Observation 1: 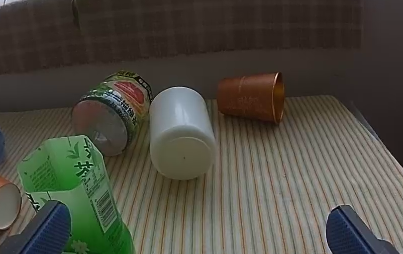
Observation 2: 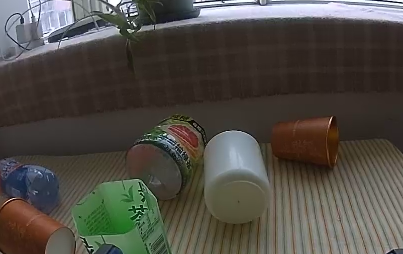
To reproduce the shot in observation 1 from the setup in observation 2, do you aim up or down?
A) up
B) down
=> B) down
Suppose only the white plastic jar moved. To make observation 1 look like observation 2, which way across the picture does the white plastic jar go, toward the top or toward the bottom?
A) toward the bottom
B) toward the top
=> A) toward the bottom
